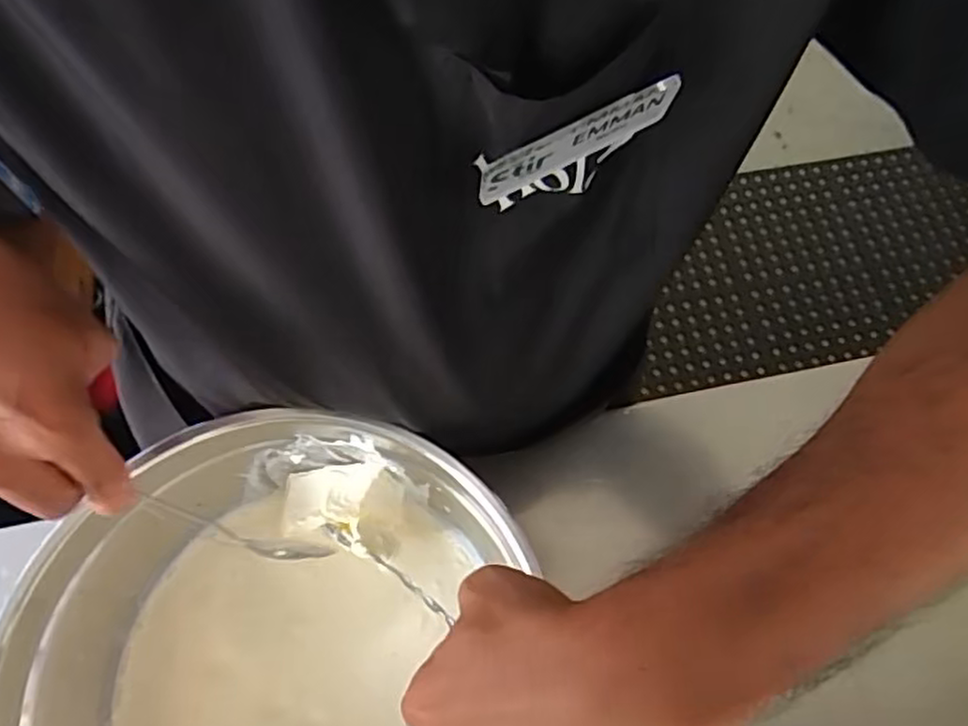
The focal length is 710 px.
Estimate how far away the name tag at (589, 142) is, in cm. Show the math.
Edge pixels: (479, 179), (676, 96)
Actual span: about 7.6 cm
Span in pixels = sqrt((676 - 479)^2 + (179 - 96)^2) = 214 px
Distance = focal length * actual span / span in pixels = 710 * 7.6 / 214 = 25.2 cm
